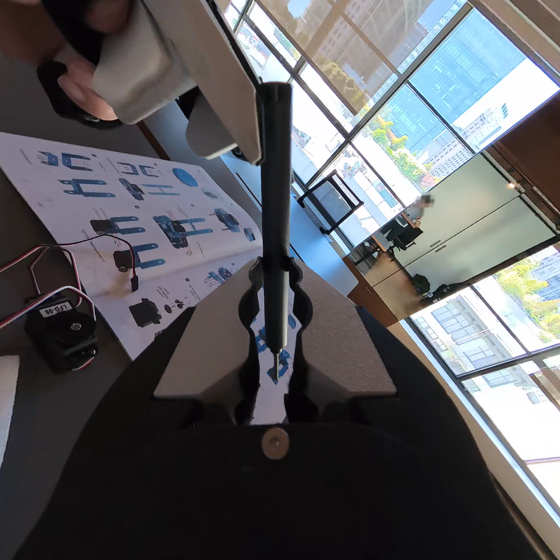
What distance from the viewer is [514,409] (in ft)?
9.385

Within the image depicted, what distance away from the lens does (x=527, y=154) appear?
2072 millimetres

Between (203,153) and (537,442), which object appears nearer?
(203,153)

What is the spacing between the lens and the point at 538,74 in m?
2.134

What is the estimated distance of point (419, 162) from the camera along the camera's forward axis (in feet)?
9.149

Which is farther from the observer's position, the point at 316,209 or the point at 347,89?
the point at 347,89

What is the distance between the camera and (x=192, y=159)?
0.461 meters

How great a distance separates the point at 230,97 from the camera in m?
0.087

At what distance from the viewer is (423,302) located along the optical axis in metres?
2.488

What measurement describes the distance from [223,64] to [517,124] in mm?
2825

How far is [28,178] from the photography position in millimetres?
230

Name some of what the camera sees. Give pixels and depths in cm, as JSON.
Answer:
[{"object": "black servo", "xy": [60, 339], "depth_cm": 14.2}, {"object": "open instruction sheet", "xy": [145, 218], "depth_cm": 28.7}, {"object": "dark slim screwdriver", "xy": [275, 197], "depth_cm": 11.8}]

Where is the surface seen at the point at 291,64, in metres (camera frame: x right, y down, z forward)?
(0.154, -2.950, 3.217)

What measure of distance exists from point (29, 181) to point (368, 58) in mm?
3800

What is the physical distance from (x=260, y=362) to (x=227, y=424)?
24.4 cm

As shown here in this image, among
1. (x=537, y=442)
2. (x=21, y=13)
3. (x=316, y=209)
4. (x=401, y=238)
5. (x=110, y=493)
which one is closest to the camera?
(x=110, y=493)

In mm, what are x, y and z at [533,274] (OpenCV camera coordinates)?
(2678, -54, 2478)

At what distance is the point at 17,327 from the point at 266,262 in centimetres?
18.6
